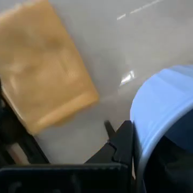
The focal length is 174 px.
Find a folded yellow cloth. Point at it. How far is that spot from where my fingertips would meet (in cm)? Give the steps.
Where the fingertips would meet: pixel (134, 128), depth ≈ 11.0 cm
Folded yellow cloth: pixel (31, 70), depth ≈ 30.3 cm
Forward = object depth − fingertip depth = 30.3 − 11.0 = 19.3 cm
Right of the fingertips ≈ -16.2 cm
Down from the fingertips ≈ -6.8 cm
Straight-line distance = √(forward² + right² + down²) = √(19.3² + (-16.2)² + (-6.8)²) = 26.1 cm
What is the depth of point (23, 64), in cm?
29.7
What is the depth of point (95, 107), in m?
0.37
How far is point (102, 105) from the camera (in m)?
0.37
